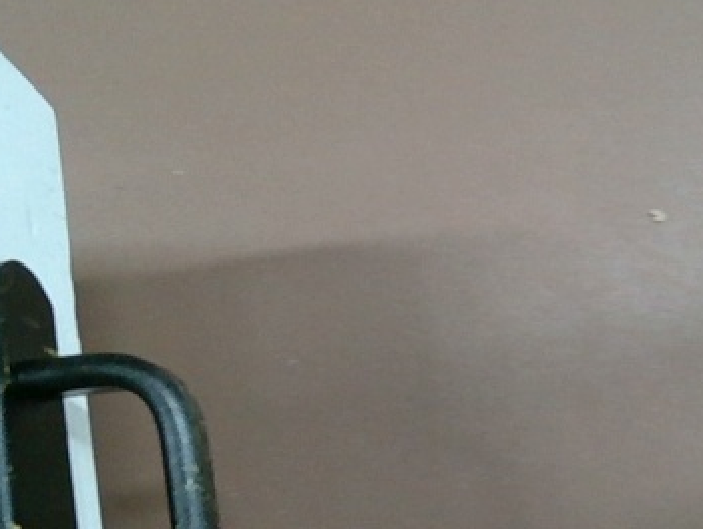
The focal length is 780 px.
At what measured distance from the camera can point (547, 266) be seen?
0.306 m

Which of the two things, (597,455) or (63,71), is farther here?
(63,71)

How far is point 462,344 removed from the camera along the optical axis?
0.987 feet

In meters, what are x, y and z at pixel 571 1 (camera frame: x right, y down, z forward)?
(0.094, -0.112, 0.332)

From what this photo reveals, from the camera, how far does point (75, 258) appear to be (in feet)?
1.058

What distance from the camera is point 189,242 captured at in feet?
1.051

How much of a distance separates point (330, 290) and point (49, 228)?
0.133 metres

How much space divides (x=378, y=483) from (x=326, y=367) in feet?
0.161

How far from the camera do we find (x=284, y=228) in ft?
1.045

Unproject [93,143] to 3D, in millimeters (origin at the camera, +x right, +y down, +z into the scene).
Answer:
(-101, -47, 333)

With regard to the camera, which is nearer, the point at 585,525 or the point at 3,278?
the point at 3,278

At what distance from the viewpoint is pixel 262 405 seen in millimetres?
302

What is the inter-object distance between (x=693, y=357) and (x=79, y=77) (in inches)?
10.69

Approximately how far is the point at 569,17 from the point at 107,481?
263mm

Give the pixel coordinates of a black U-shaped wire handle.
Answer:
(179, 517)

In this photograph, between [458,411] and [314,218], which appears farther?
[314,218]

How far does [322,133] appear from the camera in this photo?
1.072 feet

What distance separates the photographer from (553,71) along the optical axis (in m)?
0.325
